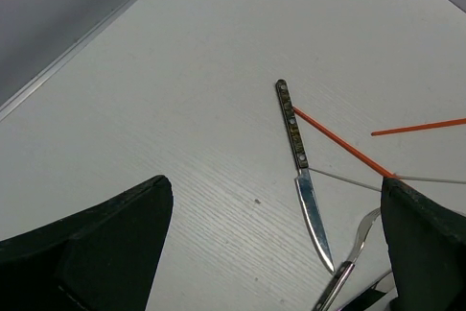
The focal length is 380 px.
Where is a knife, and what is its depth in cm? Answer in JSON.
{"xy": [307, 196], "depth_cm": 42.8}
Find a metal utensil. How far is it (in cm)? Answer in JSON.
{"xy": [335, 285], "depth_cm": 40.0}
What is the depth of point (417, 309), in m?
0.105
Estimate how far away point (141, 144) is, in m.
0.391
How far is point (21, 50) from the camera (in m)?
0.375
